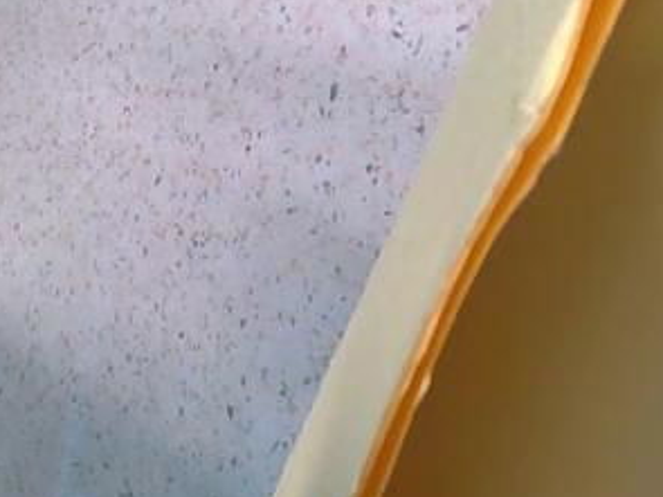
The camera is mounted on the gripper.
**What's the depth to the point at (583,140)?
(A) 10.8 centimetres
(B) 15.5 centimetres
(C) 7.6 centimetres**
C

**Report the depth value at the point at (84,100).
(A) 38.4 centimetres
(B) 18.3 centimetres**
A

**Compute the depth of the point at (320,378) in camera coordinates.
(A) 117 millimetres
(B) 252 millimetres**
B

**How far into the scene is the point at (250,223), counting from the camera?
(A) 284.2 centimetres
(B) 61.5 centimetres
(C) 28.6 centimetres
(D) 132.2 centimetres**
C

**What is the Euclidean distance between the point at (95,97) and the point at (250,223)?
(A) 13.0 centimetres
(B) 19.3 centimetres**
A

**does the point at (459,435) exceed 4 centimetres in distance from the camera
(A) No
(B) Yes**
B

